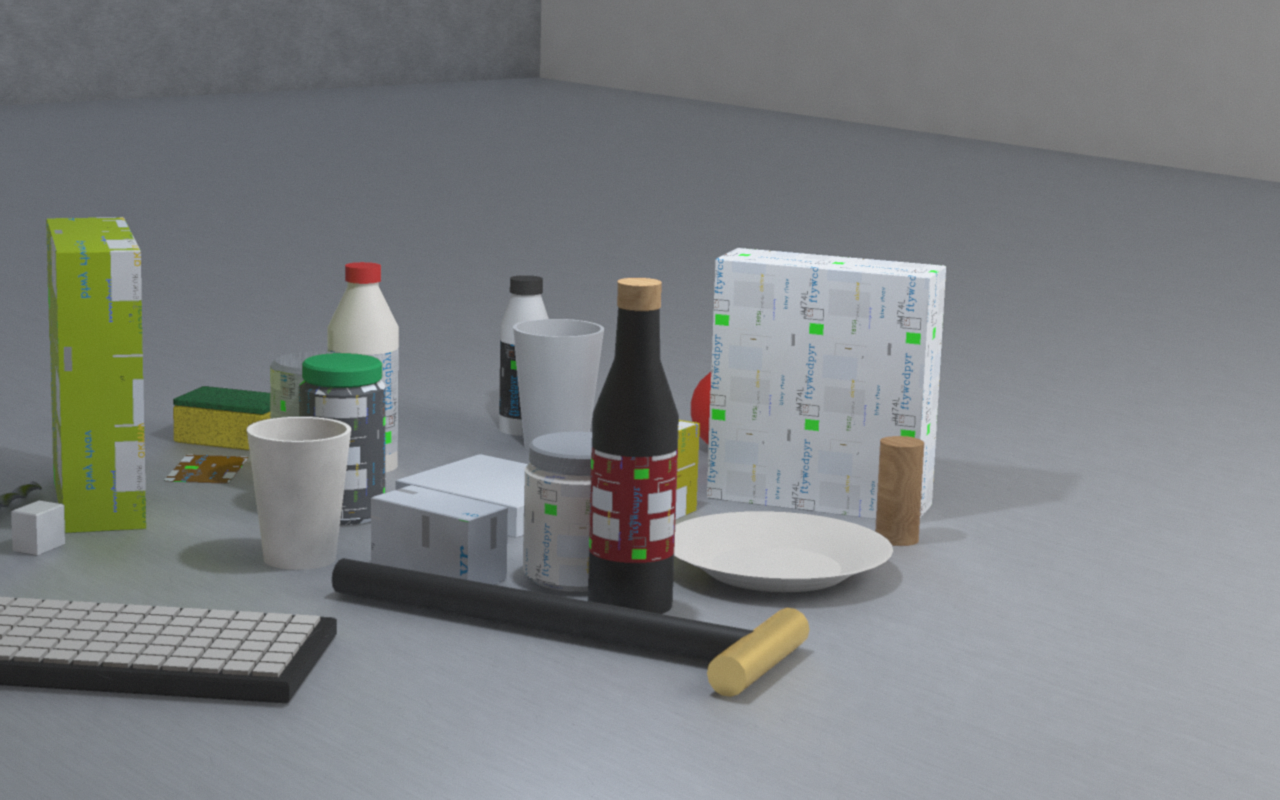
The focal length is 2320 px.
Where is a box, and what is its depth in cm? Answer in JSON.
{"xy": [440, 534], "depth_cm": 165.3}
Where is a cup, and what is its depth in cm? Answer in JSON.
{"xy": [299, 488], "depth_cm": 167.2}
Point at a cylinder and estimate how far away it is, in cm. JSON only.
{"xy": [899, 489], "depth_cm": 178.6}
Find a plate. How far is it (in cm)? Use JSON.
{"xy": [779, 549], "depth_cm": 176.4}
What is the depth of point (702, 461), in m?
2.030
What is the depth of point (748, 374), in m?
1.879
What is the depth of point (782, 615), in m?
1.540
